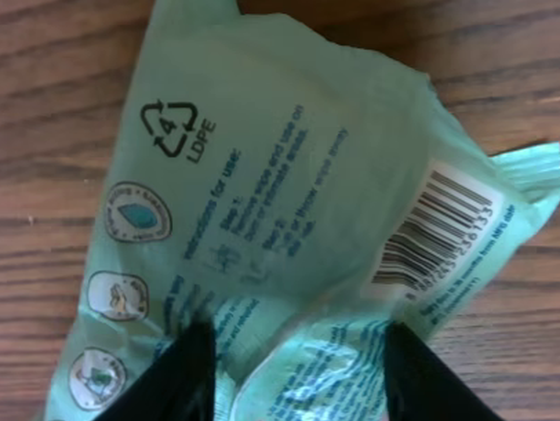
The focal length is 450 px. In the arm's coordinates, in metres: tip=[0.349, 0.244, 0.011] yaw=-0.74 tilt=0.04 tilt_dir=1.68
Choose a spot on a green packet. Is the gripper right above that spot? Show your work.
Green packet: pixel (311, 218)
Going straight down, the gripper lands at: (310, 347)
Gap right in the picture ≈ 0.000 m
Gap up in the picture ≈ 0.033 m
Picture right, in the arm's axes = (cos(yaw), sin(yaw)) = (cos(-0.74), sin(-0.74)) = (0.738, -0.674)
Picture up, in the arm's axes = (-sin(yaw), cos(yaw)) = (0.674, 0.738)
Move = gap right · picture right + gap up · picture up = 0.000 · (0.738, -0.674) + 0.033 · (0.674, 0.738) = (0.022, 0.024) m
Target = tip + move = (0.349, 0.244) + (0.022, 0.024) = (0.371, 0.268) m
Length of the move = √(0.022² + 0.024²) = 0.033 m
Lined up (within 0.02 m)? 0.033 ≥ 0.02, so no
